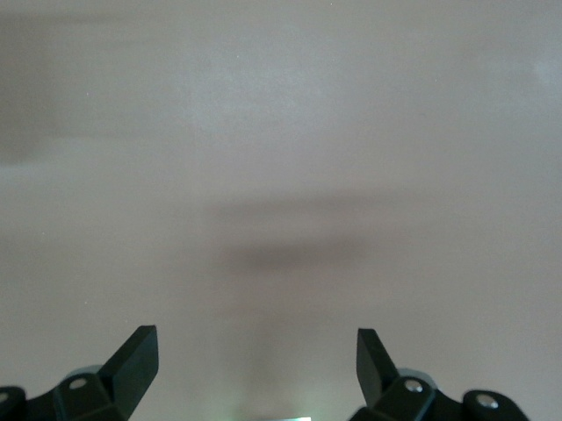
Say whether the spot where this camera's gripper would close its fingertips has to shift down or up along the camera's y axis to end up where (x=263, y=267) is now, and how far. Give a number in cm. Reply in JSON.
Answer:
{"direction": "down", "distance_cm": 3.8}

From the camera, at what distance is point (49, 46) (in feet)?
1.67

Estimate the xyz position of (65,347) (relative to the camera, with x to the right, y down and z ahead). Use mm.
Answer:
(-399, 249, 616)

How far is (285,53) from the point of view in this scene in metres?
0.52

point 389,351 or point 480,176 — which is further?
point 389,351

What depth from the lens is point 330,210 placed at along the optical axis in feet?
1.89

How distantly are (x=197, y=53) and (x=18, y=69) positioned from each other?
0.902 feet

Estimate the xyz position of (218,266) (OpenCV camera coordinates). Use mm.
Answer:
(-113, 94, 590)

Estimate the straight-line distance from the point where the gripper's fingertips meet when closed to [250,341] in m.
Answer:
0.49

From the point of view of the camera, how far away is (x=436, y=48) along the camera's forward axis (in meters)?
0.53

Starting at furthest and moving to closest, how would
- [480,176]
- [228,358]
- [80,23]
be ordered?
[228,358], [480,176], [80,23]

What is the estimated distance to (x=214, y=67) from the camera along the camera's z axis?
52.2 centimetres

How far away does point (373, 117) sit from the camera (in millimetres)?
544

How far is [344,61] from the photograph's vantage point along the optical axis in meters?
0.53

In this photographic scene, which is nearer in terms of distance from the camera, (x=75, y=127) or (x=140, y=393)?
(x=140, y=393)

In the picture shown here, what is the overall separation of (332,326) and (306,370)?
103 mm

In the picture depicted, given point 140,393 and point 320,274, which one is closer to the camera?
point 140,393

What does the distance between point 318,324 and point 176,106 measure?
44.7cm

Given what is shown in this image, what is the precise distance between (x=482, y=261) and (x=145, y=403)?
68.2 cm

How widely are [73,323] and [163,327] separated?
162 mm

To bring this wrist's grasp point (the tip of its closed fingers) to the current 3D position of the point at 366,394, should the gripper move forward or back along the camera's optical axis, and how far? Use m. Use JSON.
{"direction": "back", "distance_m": 0.030}

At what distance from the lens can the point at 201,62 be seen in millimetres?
520

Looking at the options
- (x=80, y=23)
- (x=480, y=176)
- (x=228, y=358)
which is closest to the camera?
(x=80, y=23)

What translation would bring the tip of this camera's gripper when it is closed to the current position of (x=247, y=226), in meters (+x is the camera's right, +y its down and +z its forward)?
(-0.050, -0.035, 0.413)

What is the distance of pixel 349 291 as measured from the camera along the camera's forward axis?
607mm

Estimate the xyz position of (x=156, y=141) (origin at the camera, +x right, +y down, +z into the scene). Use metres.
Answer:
(-0.203, -0.113, 0.543)

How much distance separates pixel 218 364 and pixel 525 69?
0.73 m
